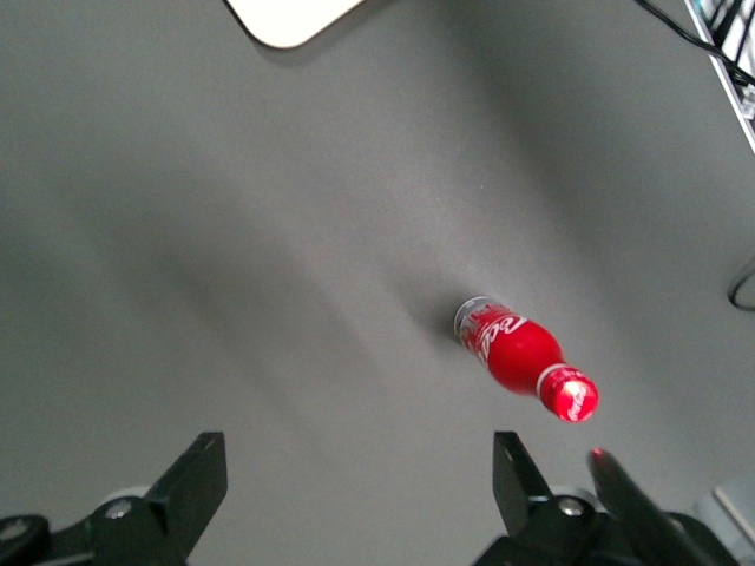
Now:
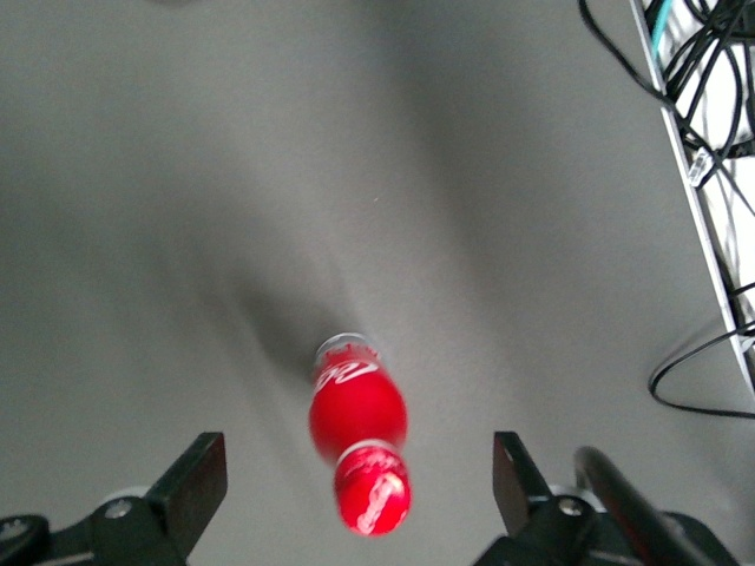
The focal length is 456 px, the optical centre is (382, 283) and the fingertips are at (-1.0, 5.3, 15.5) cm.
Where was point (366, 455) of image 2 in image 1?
[560, 373]
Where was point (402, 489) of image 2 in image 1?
[592, 390]
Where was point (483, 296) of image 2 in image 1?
[580, 248]
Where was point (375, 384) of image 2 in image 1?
[533, 329]
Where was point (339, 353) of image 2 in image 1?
[484, 313]
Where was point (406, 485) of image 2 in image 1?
[593, 387]
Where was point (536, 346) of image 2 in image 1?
[628, 279]
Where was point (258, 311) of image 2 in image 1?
[405, 294]
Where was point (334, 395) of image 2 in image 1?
[508, 342]
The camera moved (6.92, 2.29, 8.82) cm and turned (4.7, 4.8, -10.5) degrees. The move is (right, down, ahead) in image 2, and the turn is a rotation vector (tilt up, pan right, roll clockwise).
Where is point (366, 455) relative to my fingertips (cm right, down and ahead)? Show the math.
Match in image 1: (560, 373)
Lens distortion: small
With the camera's turn undone = (560, 373) rotated by (-4.7, -4.8, 10.5) degrees = (498, 437)
Parallax in x = 498 - 366 = 132 px
Pixels from centre = 498 - 382 = 116 px
Depth = (focal length * move right - pixels from centre * move ahead) / parallax = (456 * 6.92 - 116 * 8.82) / 132 = (3155.52 - 1023.12) / 132 = 2132.4 / 132 = 16.2 cm
Right of the camera = (x - centre x) * depth / focal length = (366 - 382) * 16.2 / 456 = -0.6 cm
Down from the camera = (y - centre y) * depth / focal length = (455 - 283) * 16.2 / 456 = 6.1 cm
Offset = (right, down, depth) - fingertips = (-0.6, 6.1, 16.2) - (-1.0, 5.3, 15.5) = (0.4, 0.8, 0.7) cm
Between the fingers? maybe
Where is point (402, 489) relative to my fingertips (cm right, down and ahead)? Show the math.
Match in image 1: (592, 390)
Lens distortion: small
With the camera's turn undone = (592, 390) rotated by (-4.7, -4.8, 10.5) degrees = (526, 459)
Parallax in x = 526 - 402 = 124 px
Pixels from centre = 526 - 382 = 144 px
Depth = (focal length * move right - pixels from centre * move ahead) / parallax = (456 * 6.92 - 144 * 8.82) / 124 = (3155.52 - 1270.08) / 124 = 1885.44 / 124 = 15.2 cm
Right of the camera = (x - centre x) * depth / focal length = (402 - 382) * 15.2 / 456 = 0.7 cm
Down from the camera = (y - centre y) * depth / focal length = (489 - 283) * 15.2 / 456 = 6.9 cm
Offset = (right, down, depth) - fingertips = (0.7, 6.9, 15.2) - (-1.0, 5.3, 15.5) = (1.7, 1.6, -0.3) cm
Between the fingers? maybe
